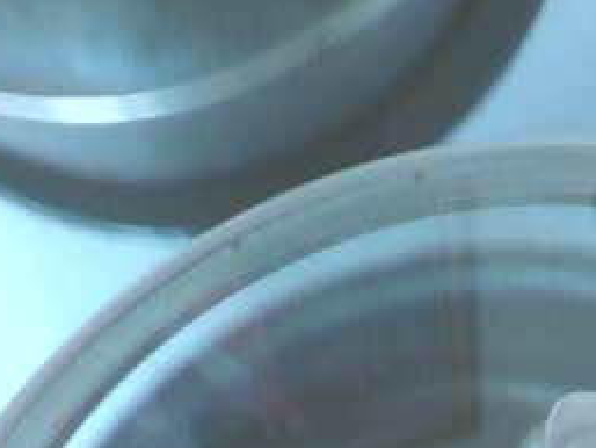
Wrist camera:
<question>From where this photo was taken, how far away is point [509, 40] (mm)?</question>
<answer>I'd say 334 millimeters.</answer>
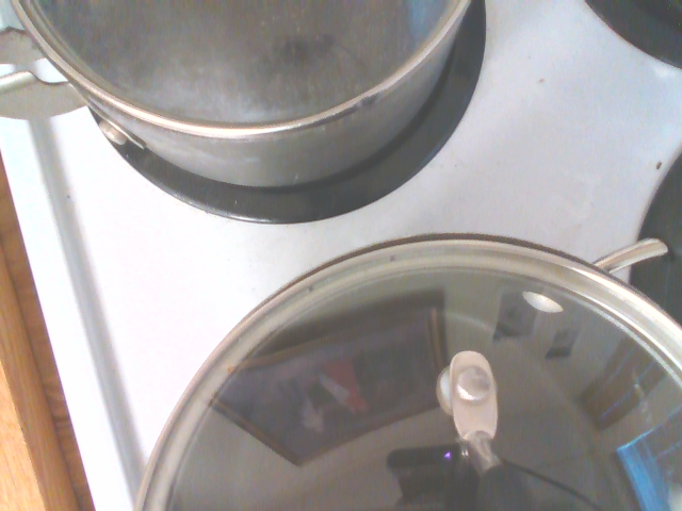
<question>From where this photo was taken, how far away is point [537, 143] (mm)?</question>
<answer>I'd say 292 millimeters.</answer>
